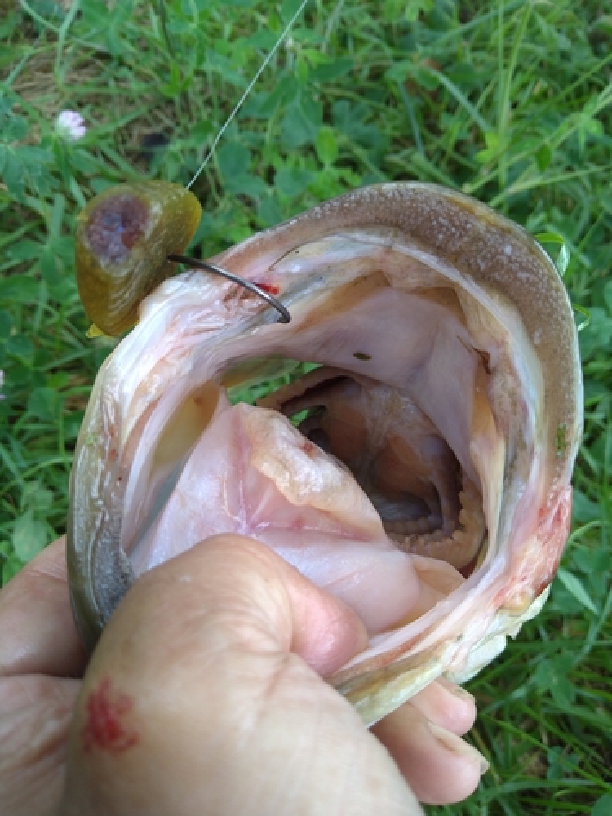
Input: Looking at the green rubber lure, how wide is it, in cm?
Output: 1.9
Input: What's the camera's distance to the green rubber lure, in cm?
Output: 21.2
